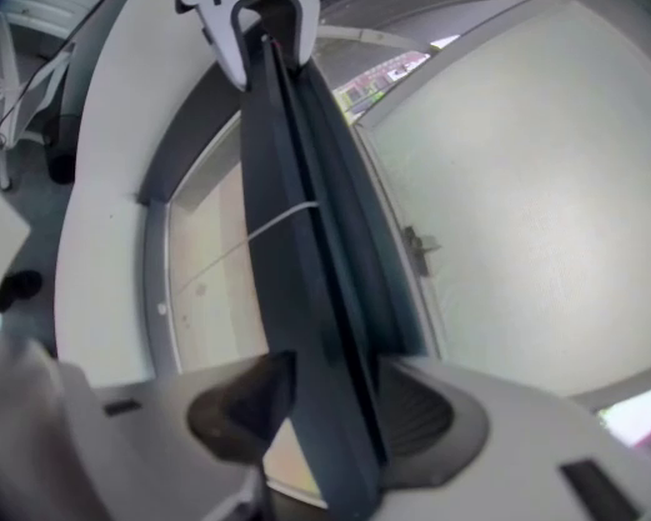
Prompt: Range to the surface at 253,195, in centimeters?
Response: 17.4 cm, roughly.

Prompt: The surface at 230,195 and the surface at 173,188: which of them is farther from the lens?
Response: Probably the surface at 230,195.

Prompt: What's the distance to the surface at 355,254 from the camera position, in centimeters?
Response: Looks like 10.7 cm.

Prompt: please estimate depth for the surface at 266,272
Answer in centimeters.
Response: Estimated at 15.3 cm.

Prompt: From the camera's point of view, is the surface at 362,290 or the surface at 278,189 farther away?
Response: The surface at 278,189 is more distant.

